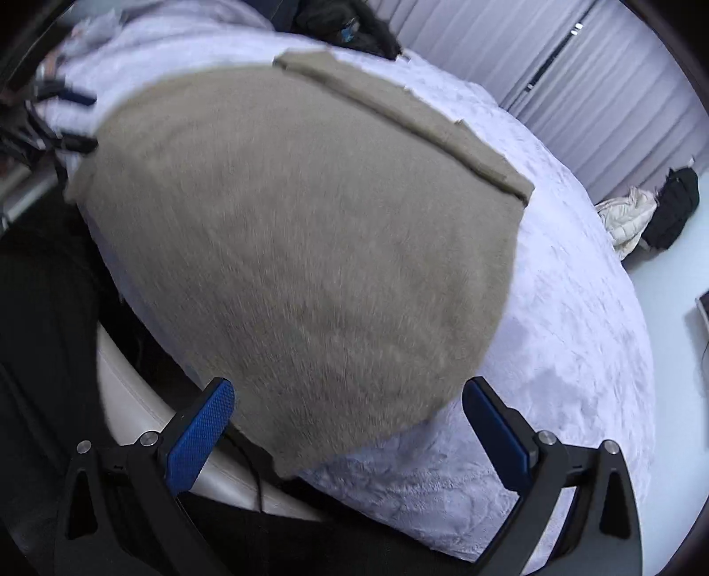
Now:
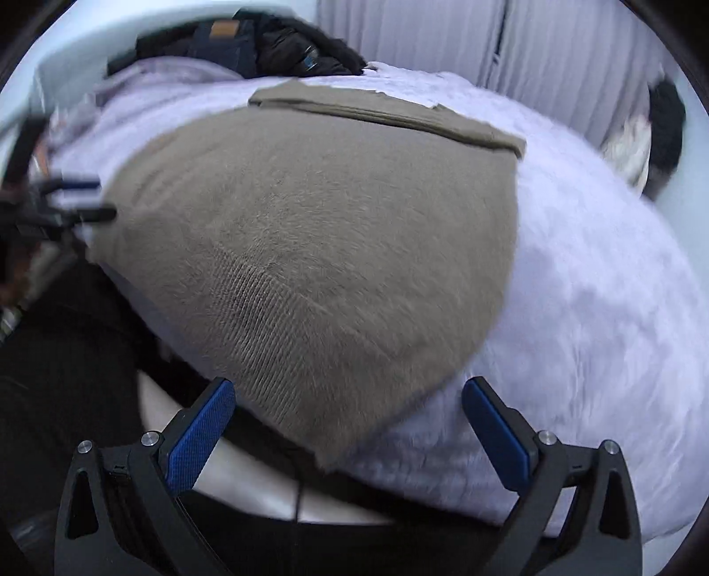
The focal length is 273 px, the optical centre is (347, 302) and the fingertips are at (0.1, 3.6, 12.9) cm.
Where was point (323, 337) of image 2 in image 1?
[309, 367]
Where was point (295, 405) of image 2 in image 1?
[268, 418]
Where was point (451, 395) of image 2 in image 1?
[409, 442]
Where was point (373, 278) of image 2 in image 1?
[368, 319]
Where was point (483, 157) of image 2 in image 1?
[492, 198]
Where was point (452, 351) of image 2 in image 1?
[422, 405]
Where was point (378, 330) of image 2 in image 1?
[363, 374]
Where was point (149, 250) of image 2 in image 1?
[135, 212]
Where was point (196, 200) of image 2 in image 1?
[197, 170]
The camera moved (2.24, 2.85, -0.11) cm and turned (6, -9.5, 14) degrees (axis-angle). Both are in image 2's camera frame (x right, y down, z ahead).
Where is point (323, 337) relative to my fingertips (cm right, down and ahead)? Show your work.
Match in image 1: (309, 367)
Lens distortion: small
Without the rotation = (309, 367) rotated by (-6, 9.5, -14) degrees = (374, 399)
Disparity in y = 399 - 337 = 62 px
Pixels from centre = 399 - 302 = 97 px
Depth = (focal length * move down - pixels from centre * move ahead) / disparity = (273 * 2.85 - 97 * (-0.11)) / 62 = (778.05 - (-10.67)) / 62 = 788.72 / 62 = 12.7 cm
Right of the camera = (x - centre x) * depth / focal length = (323 - 347) * 12.7 / 273 = -1.1 cm
Down from the camera = (y - centre y) * depth / focal length = (337 - 302) * 12.7 / 273 = 1.6 cm
Offset = (right, down, depth) - fingertips = (-1.1, 1.6, 12.7) - (0.1, 3.6, 12.9) = (-1.2, -2.0, -0.2) cm
Is that point where the fingertips would close? no
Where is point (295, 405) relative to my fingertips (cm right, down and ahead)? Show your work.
Match in image 1: (268, 418)
Lens distortion: too large to triangulate
Depth by eye: about 12.7 cm
Right of the camera: about -2.6 cm
Down from the camera: about 5.1 cm
Offset = (right, down, depth) - fingertips = (-2.6, 5.1, 12.7) - (0.1, 3.6, 12.9) = (-2.7, 1.5, -0.2) cm
Is that point where the fingertips would close? maybe
